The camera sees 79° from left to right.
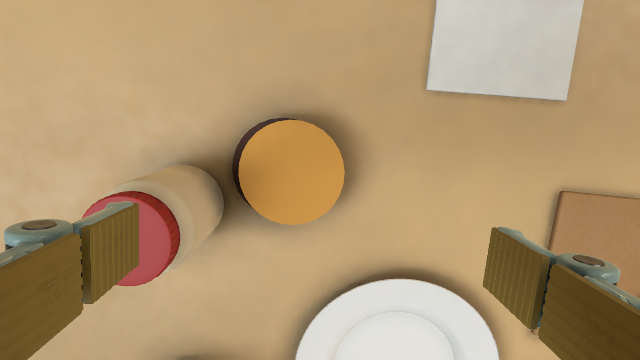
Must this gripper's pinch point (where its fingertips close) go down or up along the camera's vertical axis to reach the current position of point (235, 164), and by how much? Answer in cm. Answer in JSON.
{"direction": "up", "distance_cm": 4.8}

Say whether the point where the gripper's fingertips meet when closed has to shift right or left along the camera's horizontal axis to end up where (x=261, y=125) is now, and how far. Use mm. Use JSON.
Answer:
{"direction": "left", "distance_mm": 55}

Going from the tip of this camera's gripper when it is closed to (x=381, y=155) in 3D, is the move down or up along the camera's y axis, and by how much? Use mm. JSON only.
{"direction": "up", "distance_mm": 58}

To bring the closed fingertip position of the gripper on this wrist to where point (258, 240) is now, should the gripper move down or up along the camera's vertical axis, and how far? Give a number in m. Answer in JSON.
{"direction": "down", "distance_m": 0.031}

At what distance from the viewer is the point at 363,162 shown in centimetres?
39.7

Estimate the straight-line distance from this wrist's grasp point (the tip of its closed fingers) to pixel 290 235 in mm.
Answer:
216

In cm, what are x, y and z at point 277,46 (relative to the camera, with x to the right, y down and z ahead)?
(-4.2, -13.1, 37.9)

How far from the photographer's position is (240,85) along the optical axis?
0.385 metres

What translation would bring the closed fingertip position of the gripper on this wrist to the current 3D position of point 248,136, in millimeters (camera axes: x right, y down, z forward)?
(-67, -75, 178)

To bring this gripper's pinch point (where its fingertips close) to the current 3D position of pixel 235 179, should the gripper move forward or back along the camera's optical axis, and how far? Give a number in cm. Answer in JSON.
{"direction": "forward", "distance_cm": 18.4}

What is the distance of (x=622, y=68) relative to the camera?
0.380 metres

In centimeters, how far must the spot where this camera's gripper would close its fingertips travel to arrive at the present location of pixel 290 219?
17.6

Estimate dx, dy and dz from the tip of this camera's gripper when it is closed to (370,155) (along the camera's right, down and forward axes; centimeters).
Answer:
(5.3, -5.8, 19.8)

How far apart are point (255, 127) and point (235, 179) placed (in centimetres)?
5.5

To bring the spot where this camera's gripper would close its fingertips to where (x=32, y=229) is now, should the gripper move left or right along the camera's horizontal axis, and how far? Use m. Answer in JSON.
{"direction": "left", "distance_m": 0.102}

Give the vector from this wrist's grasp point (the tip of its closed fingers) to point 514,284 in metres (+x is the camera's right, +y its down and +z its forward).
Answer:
(0.089, 0.014, -0.024)

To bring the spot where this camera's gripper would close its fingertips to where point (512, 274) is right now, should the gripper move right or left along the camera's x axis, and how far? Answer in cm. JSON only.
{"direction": "right", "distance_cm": 8.9}

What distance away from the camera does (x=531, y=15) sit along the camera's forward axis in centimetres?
37.0
